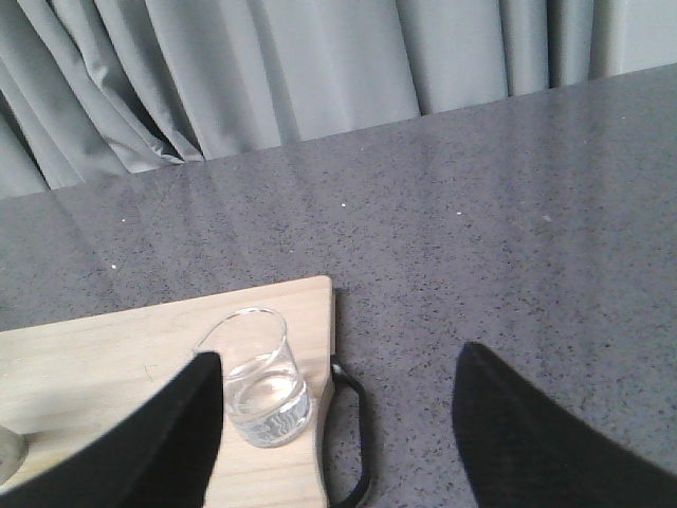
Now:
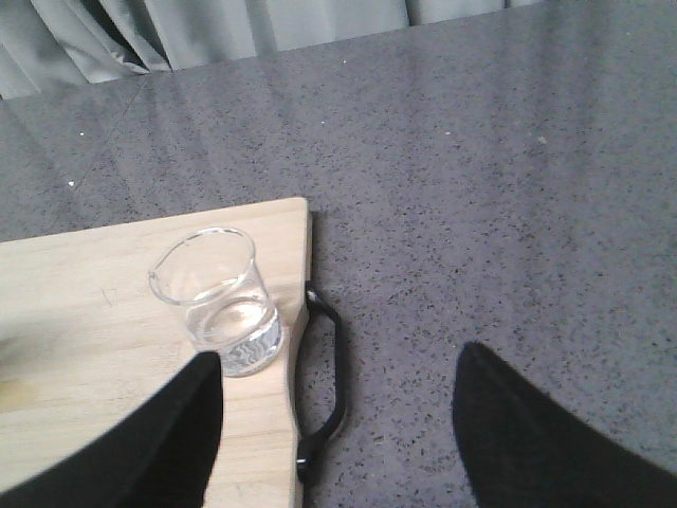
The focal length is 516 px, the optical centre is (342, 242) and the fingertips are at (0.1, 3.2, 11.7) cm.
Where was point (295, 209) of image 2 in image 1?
[320, 286]
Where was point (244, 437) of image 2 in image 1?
[279, 505]
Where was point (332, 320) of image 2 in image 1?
[356, 392]
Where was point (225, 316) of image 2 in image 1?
[259, 389]
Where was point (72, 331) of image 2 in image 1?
[117, 406]
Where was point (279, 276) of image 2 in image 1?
[306, 351]
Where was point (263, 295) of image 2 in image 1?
[294, 369]
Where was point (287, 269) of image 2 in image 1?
[313, 343]
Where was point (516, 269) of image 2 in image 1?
[528, 341]
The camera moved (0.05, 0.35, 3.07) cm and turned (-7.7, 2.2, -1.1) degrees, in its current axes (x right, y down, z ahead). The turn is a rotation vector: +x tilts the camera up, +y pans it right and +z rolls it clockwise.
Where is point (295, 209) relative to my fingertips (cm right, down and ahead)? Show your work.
Same point in image 1: (320, 286)
Lens distortion: small
With the camera's turn undone = (320, 286) rotated by (7.7, -2.2, 1.1) degrees = (300, 216)
Parallax in y = 216 - 209 = 7 px, too small to triangulate
Depth ≈ 35.3 cm
Right of the camera = (x - centre x) * depth / focal length = (295 - 342) * 35.3 / 516 = -3.2 cm
Down from the camera = (y - centre y) * depth / focal length = (209 - 242) * 35.3 / 516 = -2.3 cm
From the fingertips = (right, down, depth) - fingertips = (-3.2, -2.3, 35.3) - (0.1, 3.2, 11.7) = (-3.3, -5.5, 23.6) cm
Between the fingers? no
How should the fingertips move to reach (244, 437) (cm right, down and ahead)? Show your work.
Same point in image 1: (279, 505)
Lens distortion: small, but the point shifts too little to triangulate reliably
Depth ≈ 23.3 cm
Right of the camera = (x - centre x) * depth / focal length = (244 - 342) * 23.3 / 516 = -4.4 cm
Down from the camera = (y - centre y) * depth / focal length = (437 - 242) * 23.3 / 516 = 8.8 cm
From the fingertips = (right, down, depth) - fingertips = (-4.4, 8.8, 23.3) - (0.1, 3.2, 11.7) = (-4.5, 5.6, 11.6) cm
Between the fingers? no
